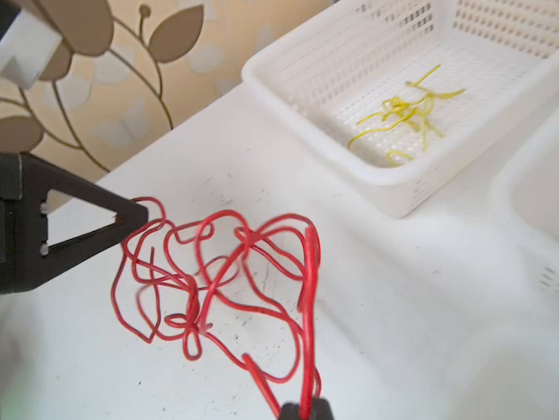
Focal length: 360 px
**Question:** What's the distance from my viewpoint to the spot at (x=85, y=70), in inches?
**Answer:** 21.7

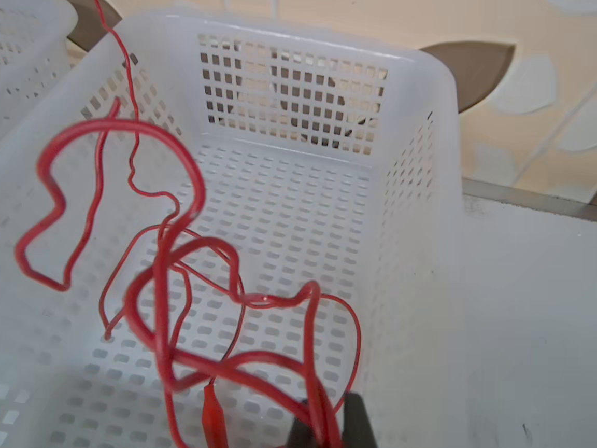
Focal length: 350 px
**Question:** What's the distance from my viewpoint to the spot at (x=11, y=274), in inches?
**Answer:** 8.4

